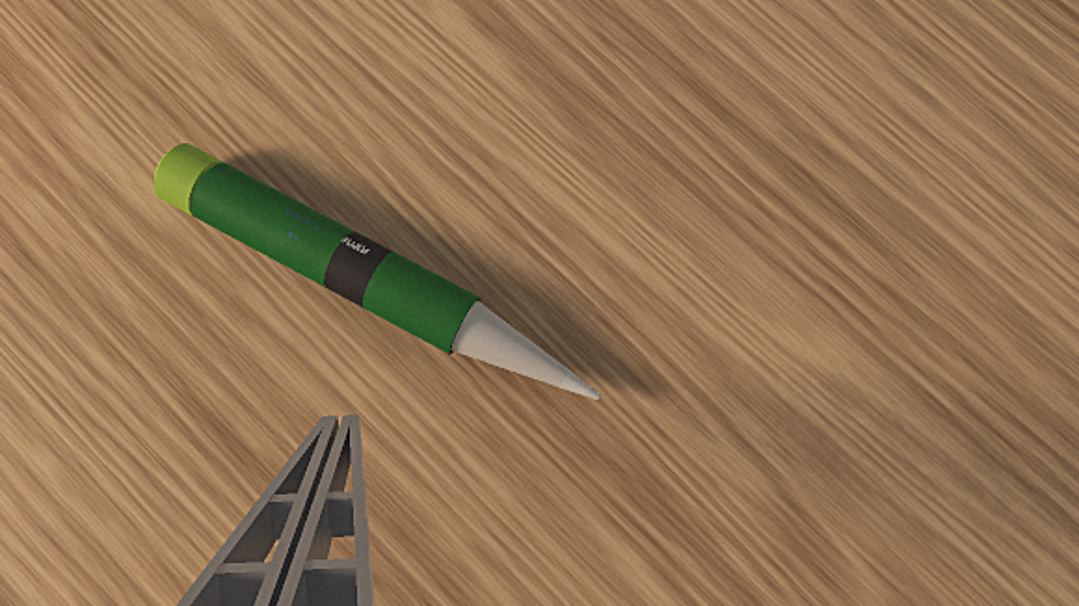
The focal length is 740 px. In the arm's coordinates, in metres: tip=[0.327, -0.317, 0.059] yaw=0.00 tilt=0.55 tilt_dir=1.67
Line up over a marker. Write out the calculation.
Marker: at (350, 264)
Going straight down, the gripper lands at: (389, 425)
Gap right in the picture ≈ -0.005 m
Gap up in the picture ≈ 0.037 m
Picture right, in the arm's axes = (cos(yaw), sin(yaw)) = (cos(0.00), sin(0.00)) = (1.000, 0.000)
Picture up, in the arm's axes = (-sin(yaw), cos(yaw)) = (0.000, 1.000)
Move = gap right · picture right + gap up · picture up = -0.005 · (1.000, 0.000) + 0.037 · (0.000, 1.000) = (-0.005, 0.037) m
New position = tip + move = (0.327, -0.317) + (-0.005, 0.037) = (0.322, -0.280) m
Distance to move = √((-0.005)² + 0.037²) = 0.037 m
Lined up to begin with (within 0.02 m)? 0.037 ≥ 0.02, so no
